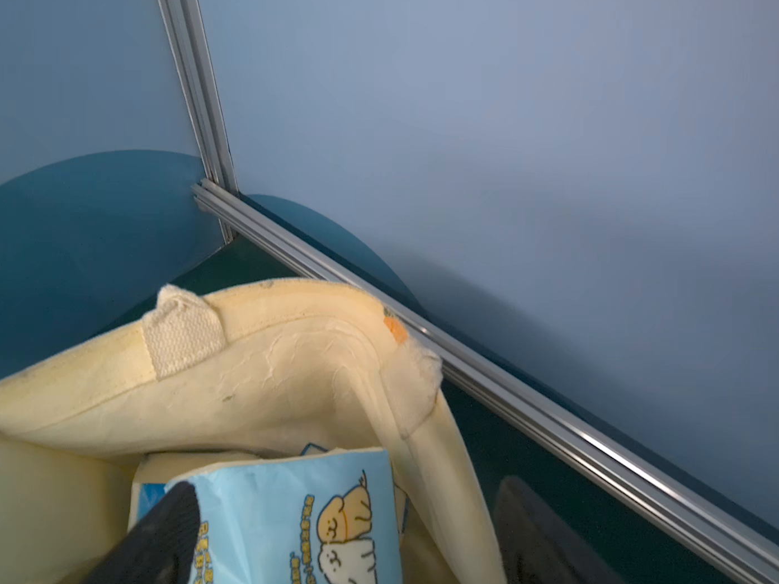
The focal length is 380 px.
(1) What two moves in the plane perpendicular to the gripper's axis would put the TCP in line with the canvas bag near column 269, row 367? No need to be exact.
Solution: left by 5 cm; down by 7 cm
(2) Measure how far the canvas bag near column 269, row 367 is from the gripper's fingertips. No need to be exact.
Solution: 17 cm
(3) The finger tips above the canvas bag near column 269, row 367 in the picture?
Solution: no
